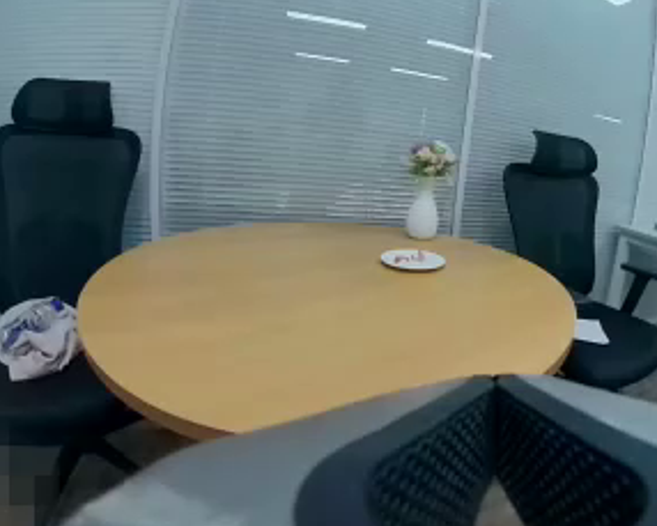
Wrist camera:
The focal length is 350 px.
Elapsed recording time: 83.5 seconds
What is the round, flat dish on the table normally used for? It is normally used for holding or serving food.
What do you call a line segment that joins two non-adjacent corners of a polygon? It is called a diagonal.
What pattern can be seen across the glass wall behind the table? It has thin horizontal lines running across it, like closely spaced blinds.
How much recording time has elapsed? 83.5 seconds
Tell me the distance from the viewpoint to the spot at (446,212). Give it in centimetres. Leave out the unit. 123.3
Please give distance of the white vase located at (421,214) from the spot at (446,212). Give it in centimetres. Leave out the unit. 28.4
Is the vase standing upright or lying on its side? Standing upright
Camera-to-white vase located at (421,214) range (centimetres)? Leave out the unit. 100.3
